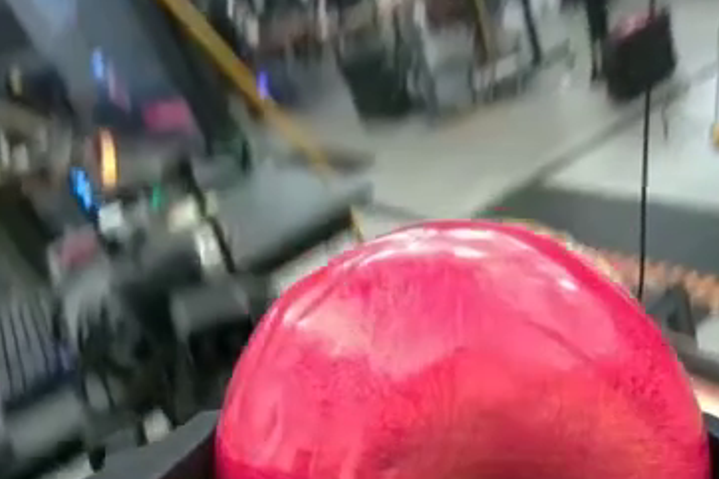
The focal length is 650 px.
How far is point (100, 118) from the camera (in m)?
1.09
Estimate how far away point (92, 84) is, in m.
1.00
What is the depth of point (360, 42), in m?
4.79
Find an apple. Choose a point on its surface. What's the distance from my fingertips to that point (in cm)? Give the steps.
Where the fingertips would meet: at (466, 434), depth: about 10.9 cm
Apple: at (461, 438), depth: about 8.0 cm
Ahead = object depth - fingertip depth = 8.0 - 10.9 = -2.9 cm
Right of the fingertips: about -0.3 cm
Down from the fingertips: about -0.4 cm
Distance = sqrt(ahead^2 + right^2 + down^2) = sqrt((-2.9)^2 + (-0.3)^2 + (-0.4)^2) = 2.9 cm
